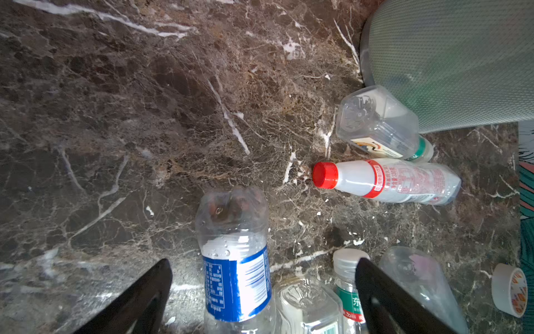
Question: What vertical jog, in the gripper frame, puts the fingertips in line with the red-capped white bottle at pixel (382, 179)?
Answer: Down 3.0 cm

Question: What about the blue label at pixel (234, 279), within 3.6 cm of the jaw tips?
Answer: No

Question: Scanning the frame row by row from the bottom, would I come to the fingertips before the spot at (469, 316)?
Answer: No

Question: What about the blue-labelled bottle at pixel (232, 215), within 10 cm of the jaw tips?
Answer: Yes

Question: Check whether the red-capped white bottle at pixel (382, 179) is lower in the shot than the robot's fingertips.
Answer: No

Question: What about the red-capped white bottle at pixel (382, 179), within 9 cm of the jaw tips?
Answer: No

